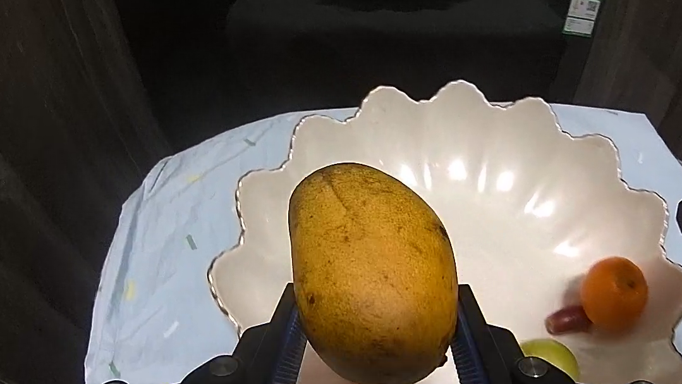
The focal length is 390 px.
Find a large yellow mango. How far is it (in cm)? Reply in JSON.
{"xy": [373, 278], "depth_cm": 9.5}
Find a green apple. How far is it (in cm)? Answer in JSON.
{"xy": [556, 353], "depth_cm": 17.5}
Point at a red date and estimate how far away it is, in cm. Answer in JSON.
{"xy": [567, 320], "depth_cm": 21.7}
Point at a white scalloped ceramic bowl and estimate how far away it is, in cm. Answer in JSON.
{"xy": [509, 170], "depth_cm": 29.0}
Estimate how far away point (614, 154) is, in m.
0.25
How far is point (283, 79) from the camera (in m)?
0.46
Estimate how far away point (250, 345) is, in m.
0.09
